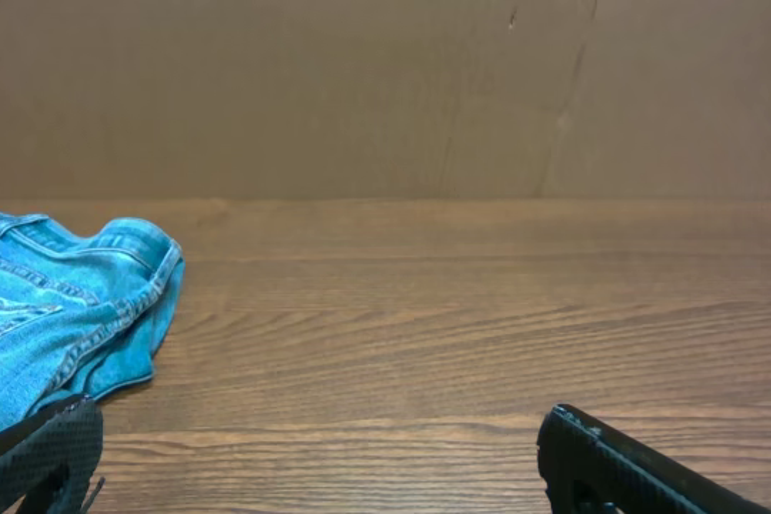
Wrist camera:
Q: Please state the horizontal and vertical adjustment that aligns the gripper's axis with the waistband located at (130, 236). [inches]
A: It's 6.0 inches to the left and 2.9 inches down in the gripper's frame.
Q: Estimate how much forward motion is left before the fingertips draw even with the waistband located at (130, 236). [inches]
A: That'd be 10.4 inches.
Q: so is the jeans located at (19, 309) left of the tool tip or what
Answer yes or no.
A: yes
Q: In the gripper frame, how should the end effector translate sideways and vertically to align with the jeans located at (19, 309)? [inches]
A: The alignment correction needed for the jeans located at (19, 309) in gripper coordinates is 7.9 inches to the left and 3.6 inches down.
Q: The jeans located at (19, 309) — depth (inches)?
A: About 12.0 inches from the camera.
